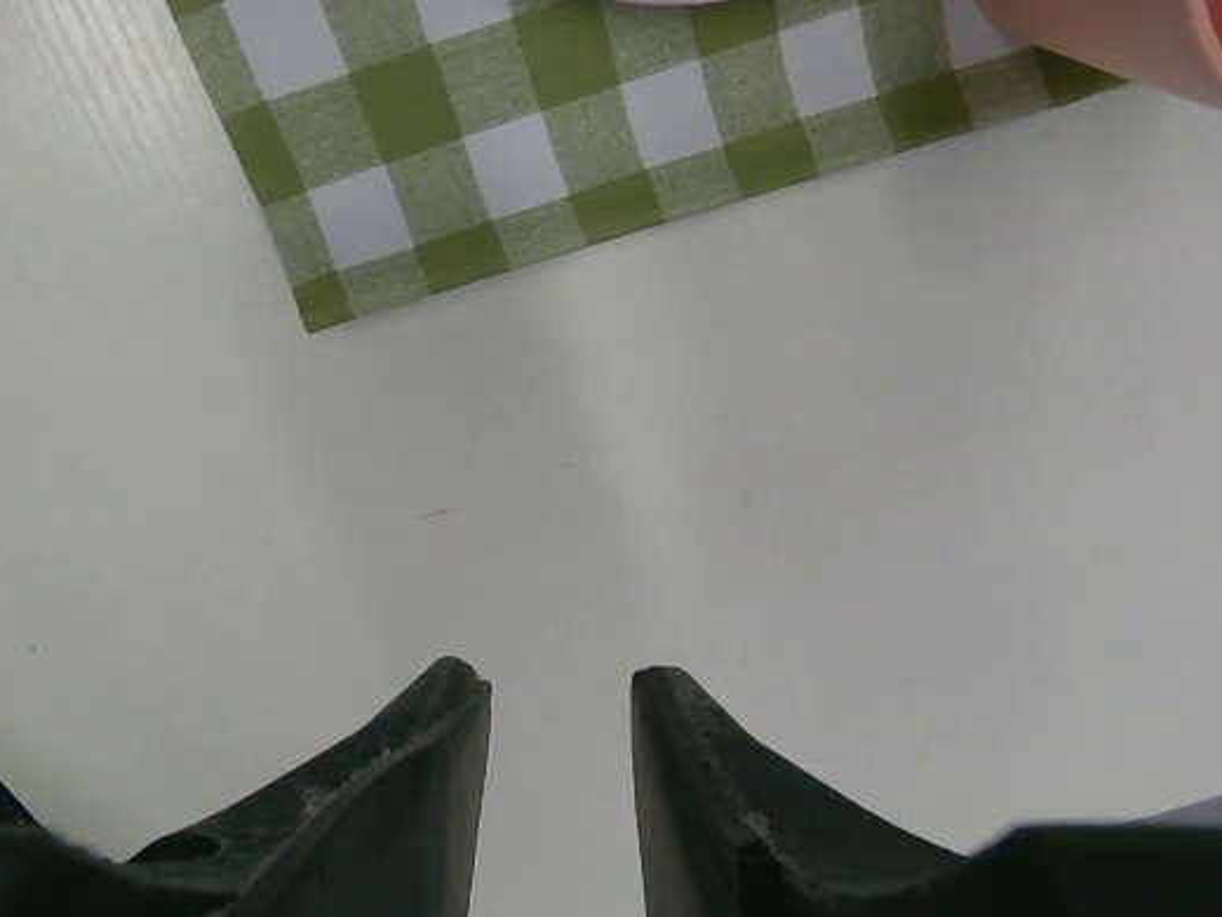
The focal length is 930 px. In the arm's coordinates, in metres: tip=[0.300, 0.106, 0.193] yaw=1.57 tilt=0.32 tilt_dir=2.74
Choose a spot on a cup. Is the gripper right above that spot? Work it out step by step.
Cup: at (1197, 36)
Where the gripper would land: (494, 318)
Gap right in the picture ≈ 0.119 m
Gap up in the picture ≈ 0.087 m
Picture right, in the arm's axes = (cos(yaw), sin(yaw)) = (cos(1.57), sin(1.57)) = (0.001, 1.000)
Picture up, in the arm's axes = (-sin(yaw), cos(yaw)) = (-1.000, 0.001)
Move = gap right * picture right + gap up * picture up = 0.119 * (0.001, 1.000) + 0.087 * (-1.000, 0.001) = (-0.087, 0.119) m
Goal = tip + move = (0.300, 0.106) + (-0.087, 0.119) = (0.213, 0.225) m
Length of the move = sqrt((-0.087)^2 + 0.119^2) = 0.147 m
Lined up (within 0.02 m)? 0.147 >= 0.02, so no
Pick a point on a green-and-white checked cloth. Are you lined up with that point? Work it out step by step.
Green-and-white checked cloth: at (433, 146)
Where the gripper would land: (494, 318)
Gap right in the picture ≈ -0.015 m
Gap up in the picture ≈ 0.052 m
Picture right, in the arm's axes = (cos(yaw), sin(yaw)) = (cos(1.57), sin(1.57)) = (0.001, 1.000)
Picture up, in the arm's axes = (-sin(yaw), cos(yaw)) = (-1.000, 0.001)
Move = gap right * picture right + gap up * picture up = -0.015 * (0.001, 1.000) + 0.052 * (-1.000, 0.001) = (-0.052, -0.015) m
Goal = tip + move = (0.300, 0.106) + (-0.052, -0.015) = (0.248, 0.091) m
Length of the move = sqrt((-0.052)^2 + (-0.015)^2) = 0.054 m
Lined up (within 0.02 m)? 0.054 >= 0.02, so no
